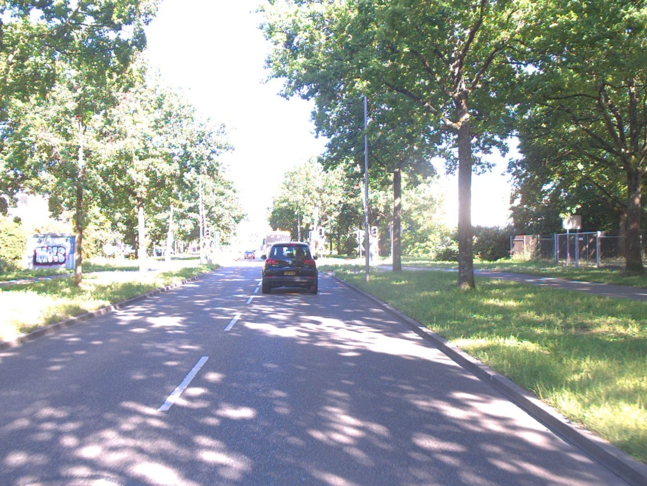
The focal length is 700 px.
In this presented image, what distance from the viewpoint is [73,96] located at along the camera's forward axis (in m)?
22.8

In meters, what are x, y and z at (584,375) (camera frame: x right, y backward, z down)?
(2.70, -7.25, 1.30)

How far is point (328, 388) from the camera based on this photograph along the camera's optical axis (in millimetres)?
7567

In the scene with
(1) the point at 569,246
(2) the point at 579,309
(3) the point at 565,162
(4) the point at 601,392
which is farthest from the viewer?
(1) the point at 569,246

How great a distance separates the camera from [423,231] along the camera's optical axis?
7572 cm

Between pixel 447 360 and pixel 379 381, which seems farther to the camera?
pixel 447 360

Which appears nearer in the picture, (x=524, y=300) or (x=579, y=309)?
(x=579, y=309)

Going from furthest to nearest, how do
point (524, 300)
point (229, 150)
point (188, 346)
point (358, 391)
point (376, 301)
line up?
point (229, 150), point (376, 301), point (524, 300), point (188, 346), point (358, 391)

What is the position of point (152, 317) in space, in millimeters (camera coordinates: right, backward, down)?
(-3910, -15880, 1624)

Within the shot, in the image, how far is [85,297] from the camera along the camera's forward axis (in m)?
20.0

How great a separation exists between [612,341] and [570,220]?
1417 inches

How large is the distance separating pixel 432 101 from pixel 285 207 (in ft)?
180

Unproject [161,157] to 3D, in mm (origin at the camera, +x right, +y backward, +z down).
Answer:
(-7993, -34185, -3977)

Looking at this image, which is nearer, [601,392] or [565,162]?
[601,392]

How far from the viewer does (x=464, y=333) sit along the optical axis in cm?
1131

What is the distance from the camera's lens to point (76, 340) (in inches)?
480

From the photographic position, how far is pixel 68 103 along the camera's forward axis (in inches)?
894

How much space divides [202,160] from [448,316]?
81.7 feet

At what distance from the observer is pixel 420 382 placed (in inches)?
313

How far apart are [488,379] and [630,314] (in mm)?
6023

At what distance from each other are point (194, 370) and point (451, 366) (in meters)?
3.29

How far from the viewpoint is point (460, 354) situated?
9.77 m

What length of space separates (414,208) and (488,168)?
38052 millimetres
